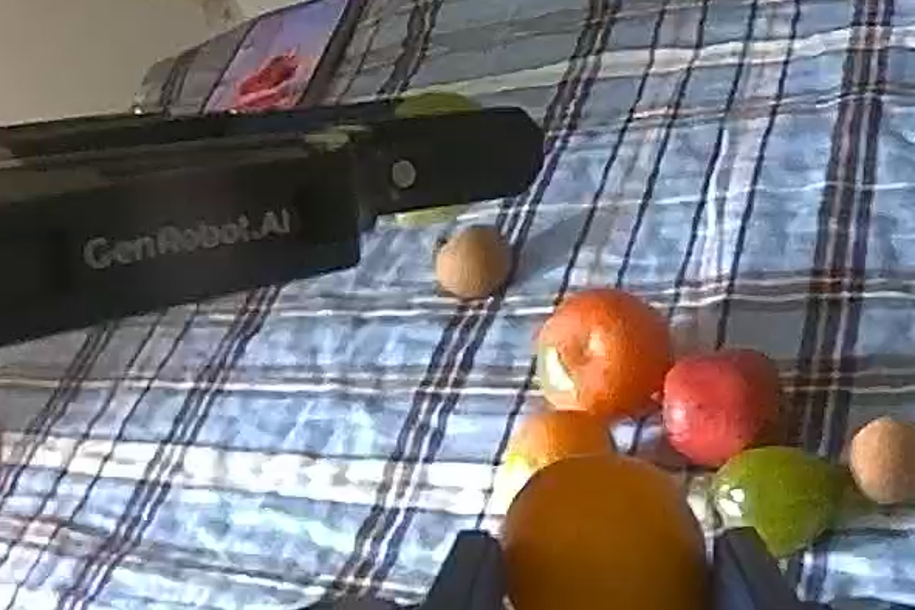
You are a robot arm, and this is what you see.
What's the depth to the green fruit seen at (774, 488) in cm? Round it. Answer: 27
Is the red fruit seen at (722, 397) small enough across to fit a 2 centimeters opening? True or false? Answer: False.
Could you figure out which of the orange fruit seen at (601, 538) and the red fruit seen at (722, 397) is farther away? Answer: red fruit
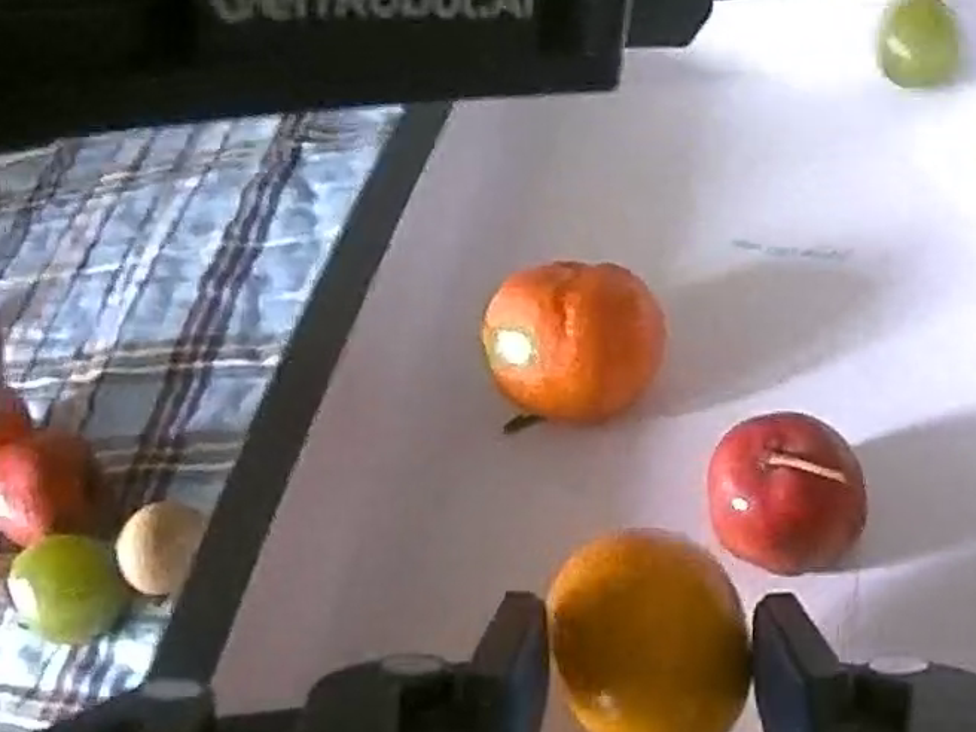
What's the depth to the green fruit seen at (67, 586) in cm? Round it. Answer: 23
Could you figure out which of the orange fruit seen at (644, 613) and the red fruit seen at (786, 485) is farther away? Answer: red fruit
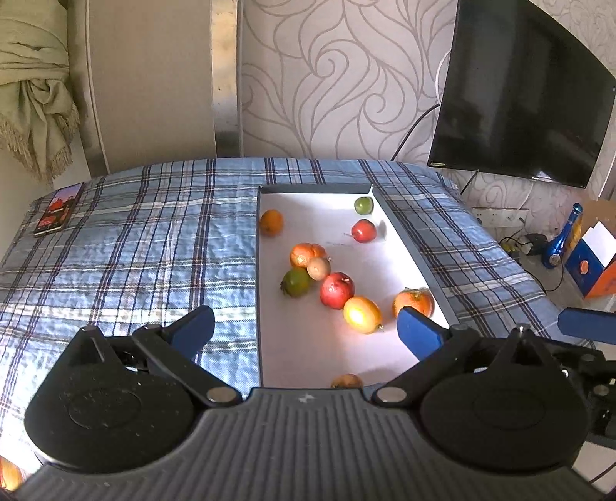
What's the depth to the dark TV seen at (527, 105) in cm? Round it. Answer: 55
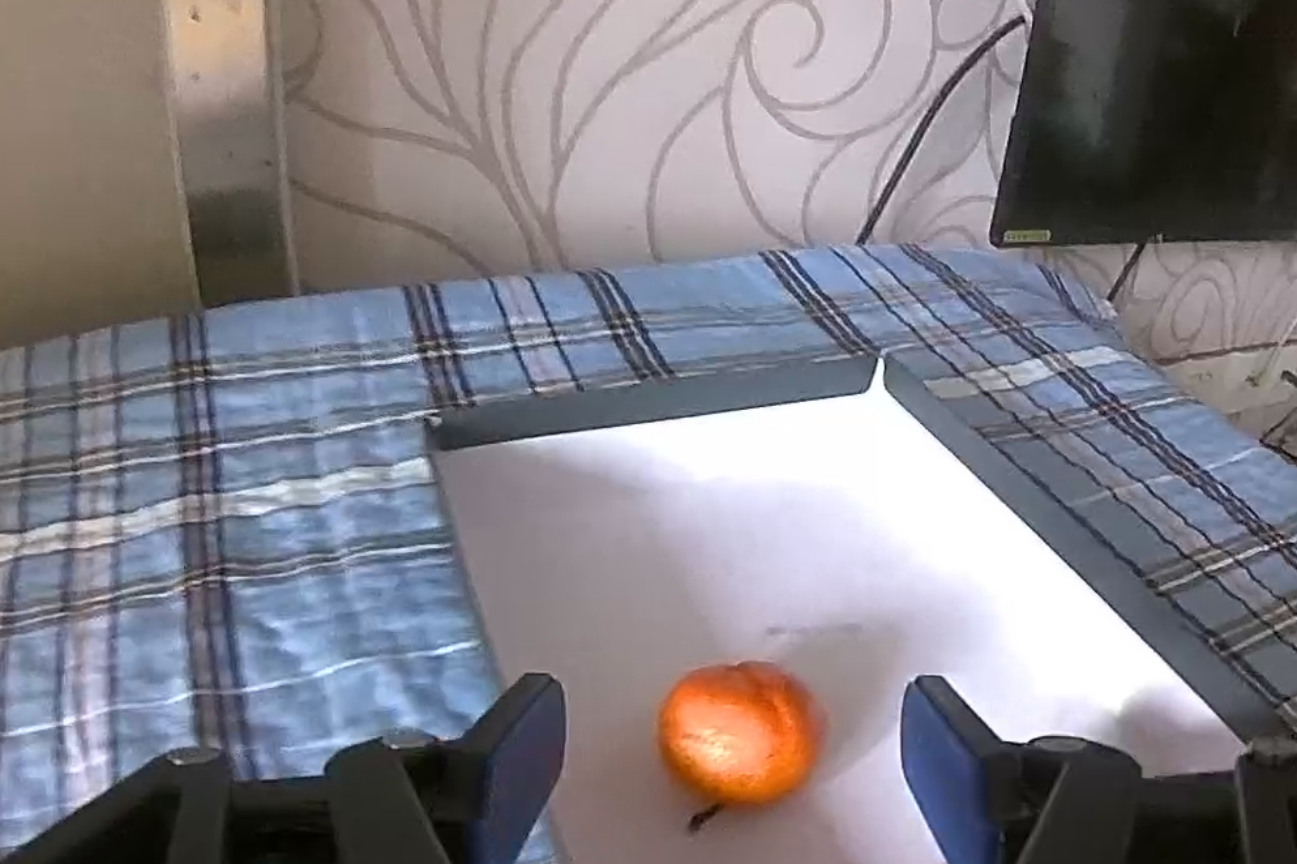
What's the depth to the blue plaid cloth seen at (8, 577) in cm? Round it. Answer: 27
